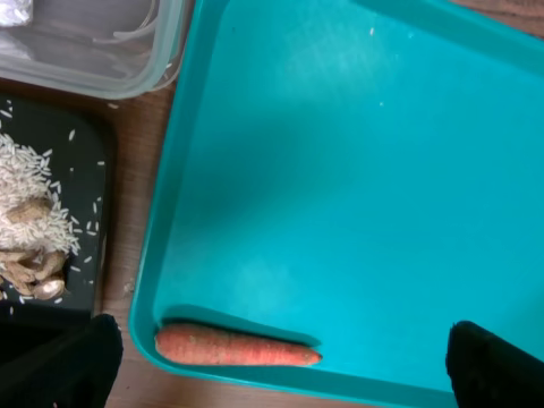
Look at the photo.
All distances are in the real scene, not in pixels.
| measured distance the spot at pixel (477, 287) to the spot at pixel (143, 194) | 10.6 inches |
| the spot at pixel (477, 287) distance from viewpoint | 11.6 inches |
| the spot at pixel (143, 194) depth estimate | 9.9 inches |
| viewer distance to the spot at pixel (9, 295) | 10.6 inches |
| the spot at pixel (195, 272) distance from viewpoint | 10.8 inches |
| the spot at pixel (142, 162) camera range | 9.6 inches |
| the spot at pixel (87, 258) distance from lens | 10.4 inches |
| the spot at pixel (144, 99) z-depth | 9.1 inches |
